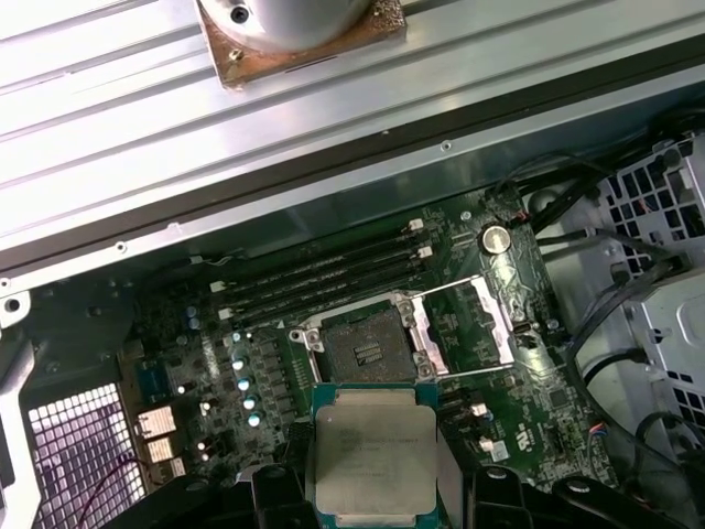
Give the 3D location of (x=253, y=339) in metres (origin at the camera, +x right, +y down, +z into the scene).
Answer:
(-0.070, 0.052, 0.319)

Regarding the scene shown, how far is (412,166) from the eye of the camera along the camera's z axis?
0.18 meters

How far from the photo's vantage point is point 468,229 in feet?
1.06

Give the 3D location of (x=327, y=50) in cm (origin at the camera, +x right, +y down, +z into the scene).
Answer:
(-1.8, -17.5, 34.8)

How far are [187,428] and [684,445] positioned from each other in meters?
0.37

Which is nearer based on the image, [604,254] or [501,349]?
[501,349]

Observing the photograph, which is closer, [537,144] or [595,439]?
[537,144]

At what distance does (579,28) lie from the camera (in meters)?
0.34

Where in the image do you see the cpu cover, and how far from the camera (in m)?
(468, 326), 0.318 m

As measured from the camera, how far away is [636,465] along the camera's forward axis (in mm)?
308

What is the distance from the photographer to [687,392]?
304mm

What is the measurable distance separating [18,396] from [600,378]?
0.36 meters

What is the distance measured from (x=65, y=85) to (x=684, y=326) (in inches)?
18.59

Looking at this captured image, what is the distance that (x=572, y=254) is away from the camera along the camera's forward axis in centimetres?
33.6

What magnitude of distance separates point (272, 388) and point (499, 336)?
0.520ft

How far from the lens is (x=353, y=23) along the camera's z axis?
0.35 m

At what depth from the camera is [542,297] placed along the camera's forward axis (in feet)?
1.05

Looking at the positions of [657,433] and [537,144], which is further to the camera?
[657,433]
